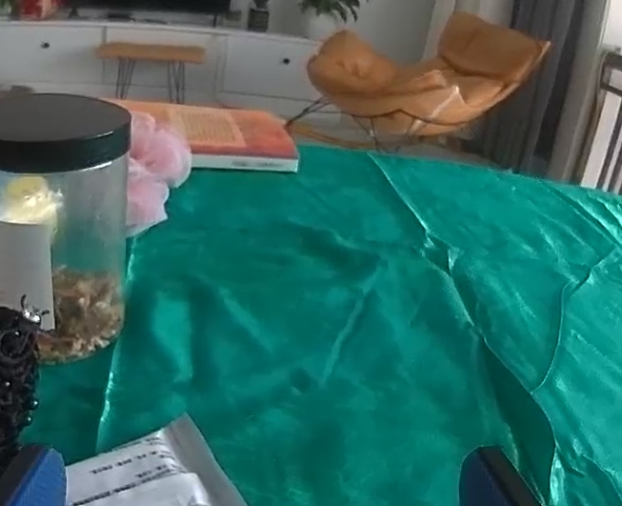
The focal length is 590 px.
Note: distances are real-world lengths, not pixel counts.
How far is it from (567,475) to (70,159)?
0.278 meters

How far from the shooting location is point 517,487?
92 mm

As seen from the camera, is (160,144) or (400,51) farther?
(400,51)

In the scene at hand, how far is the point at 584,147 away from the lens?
2.400 metres

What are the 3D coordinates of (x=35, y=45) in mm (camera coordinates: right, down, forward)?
(-1327, -1049, 2553)

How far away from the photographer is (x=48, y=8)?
2561 millimetres

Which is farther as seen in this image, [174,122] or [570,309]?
[174,122]

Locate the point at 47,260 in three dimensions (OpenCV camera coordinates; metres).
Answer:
(-0.121, 0.002, 0.253)

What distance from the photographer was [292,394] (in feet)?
0.934

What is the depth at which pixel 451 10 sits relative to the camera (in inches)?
106.48

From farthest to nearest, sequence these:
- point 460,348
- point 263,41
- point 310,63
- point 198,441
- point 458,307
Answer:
point 263,41 > point 310,63 > point 458,307 > point 460,348 > point 198,441

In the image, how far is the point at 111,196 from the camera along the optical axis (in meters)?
0.274

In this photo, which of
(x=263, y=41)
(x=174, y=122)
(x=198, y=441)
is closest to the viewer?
(x=198, y=441)

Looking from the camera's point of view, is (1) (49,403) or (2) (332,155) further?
(2) (332,155)

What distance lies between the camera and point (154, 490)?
20.0 cm

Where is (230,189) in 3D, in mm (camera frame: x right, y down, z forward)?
(-70, -56, 513)

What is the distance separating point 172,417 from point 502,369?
0.186m

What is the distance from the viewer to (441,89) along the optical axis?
1931 millimetres

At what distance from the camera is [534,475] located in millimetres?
254

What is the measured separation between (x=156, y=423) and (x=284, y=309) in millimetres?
124

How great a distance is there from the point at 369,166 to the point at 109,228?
1.324 ft

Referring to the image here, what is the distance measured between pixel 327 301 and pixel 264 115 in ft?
1.169

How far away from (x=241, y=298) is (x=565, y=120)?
2.527 meters
